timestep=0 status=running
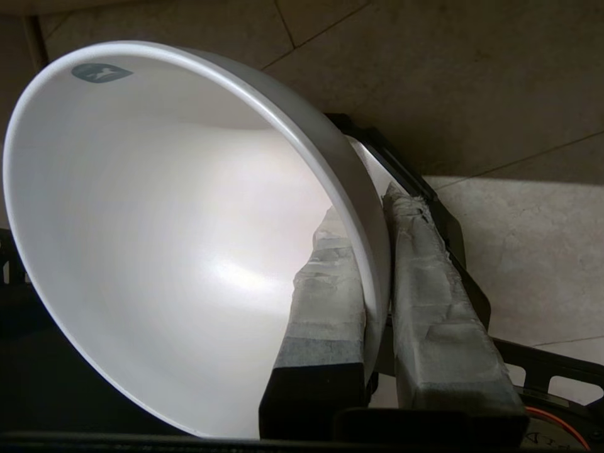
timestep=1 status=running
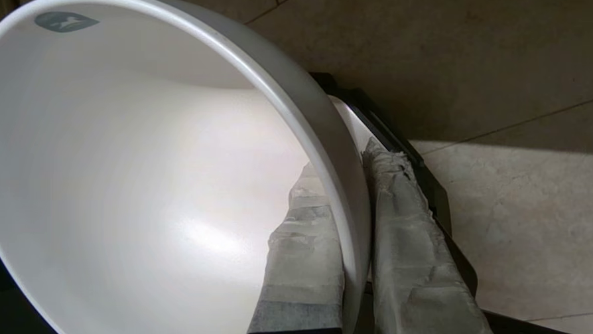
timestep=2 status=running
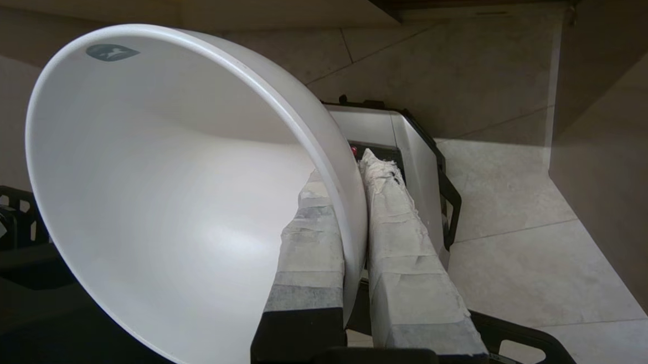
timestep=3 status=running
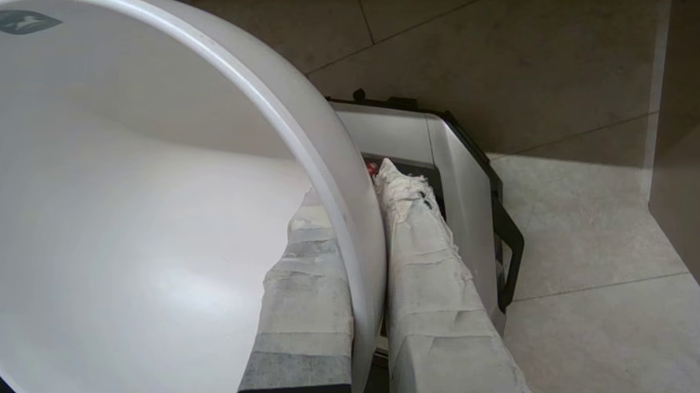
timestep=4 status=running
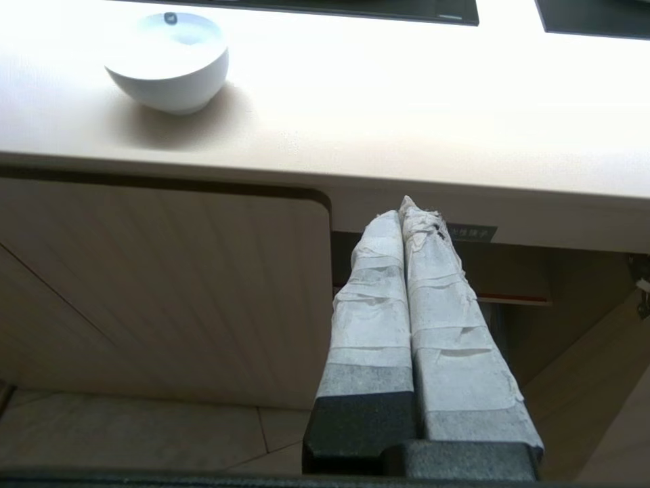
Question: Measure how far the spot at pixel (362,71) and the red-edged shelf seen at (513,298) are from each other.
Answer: 0.535 metres.

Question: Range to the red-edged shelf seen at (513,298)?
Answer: 0.800 metres.

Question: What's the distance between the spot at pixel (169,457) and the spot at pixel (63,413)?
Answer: 0.316 metres.

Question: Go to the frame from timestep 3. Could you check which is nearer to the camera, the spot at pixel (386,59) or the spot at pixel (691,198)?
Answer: The spot at pixel (691,198).

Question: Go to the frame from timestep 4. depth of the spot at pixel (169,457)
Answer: 1.135 metres.

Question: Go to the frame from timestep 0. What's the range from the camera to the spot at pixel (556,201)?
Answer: 0.622 metres.

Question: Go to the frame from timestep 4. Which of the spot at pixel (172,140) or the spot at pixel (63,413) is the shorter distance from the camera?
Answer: The spot at pixel (172,140).

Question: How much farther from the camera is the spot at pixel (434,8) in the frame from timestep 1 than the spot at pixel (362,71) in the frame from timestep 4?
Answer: 0.183 metres.

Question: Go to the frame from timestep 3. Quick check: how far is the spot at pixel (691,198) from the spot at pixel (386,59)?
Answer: 0.692 metres.

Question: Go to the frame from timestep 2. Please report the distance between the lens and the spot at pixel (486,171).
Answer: 1.108 metres.

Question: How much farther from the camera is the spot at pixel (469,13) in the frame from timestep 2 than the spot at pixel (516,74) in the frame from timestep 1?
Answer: 0.311 metres.

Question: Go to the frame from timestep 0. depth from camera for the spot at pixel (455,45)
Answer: 0.628 metres.

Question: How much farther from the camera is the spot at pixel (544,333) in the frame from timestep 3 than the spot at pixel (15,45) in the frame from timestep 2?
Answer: 0.300 metres.

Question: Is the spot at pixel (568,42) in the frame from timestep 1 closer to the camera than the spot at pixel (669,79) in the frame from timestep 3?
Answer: Yes.

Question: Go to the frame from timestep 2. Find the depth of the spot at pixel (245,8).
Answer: 0.748 metres.

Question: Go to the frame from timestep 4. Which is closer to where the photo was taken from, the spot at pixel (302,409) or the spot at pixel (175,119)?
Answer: The spot at pixel (175,119).

